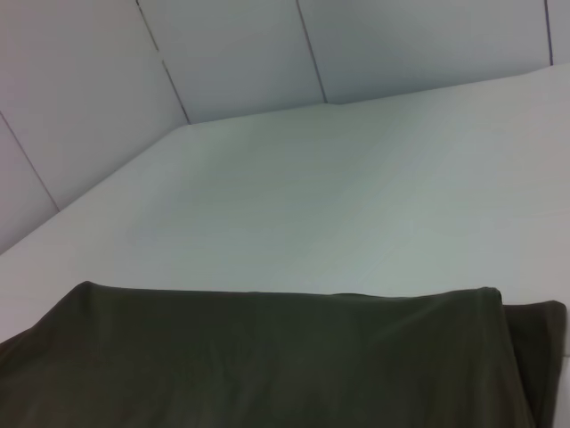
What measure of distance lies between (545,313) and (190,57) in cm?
97.1

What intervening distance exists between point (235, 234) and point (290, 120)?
41.3 centimetres

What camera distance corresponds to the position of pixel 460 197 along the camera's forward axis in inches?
23.31

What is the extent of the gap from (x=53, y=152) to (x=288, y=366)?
765 millimetres

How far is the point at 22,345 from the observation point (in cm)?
61.2

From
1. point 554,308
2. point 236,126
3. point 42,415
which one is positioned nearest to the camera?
point 554,308

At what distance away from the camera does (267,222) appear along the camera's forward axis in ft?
2.266

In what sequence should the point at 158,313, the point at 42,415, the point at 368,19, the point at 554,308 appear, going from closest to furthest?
the point at 554,308 → the point at 42,415 → the point at 158,313 → the point at 368,19

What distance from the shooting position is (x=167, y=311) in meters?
0.580

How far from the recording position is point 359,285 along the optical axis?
510 millimetres

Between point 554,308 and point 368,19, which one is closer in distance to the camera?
point 554,308

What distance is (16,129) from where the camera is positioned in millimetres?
958

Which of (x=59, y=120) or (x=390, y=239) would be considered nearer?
(x=390, y=239)

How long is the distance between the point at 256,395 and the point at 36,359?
0.952 ft

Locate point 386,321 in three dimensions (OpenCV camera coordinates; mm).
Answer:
(77, 85, 435)

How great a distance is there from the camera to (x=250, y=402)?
0.419 metres

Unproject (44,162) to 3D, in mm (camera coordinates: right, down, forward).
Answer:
(-453, -98, 1003)

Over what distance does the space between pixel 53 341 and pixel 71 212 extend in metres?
0.423

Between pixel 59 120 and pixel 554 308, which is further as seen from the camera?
pixel 59 120

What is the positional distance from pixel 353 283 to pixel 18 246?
655 millimetres

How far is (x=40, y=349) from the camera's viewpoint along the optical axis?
0.594 metres

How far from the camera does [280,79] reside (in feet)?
3.586

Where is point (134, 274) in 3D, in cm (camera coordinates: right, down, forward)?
(-19.7, 7.4, 68.6)
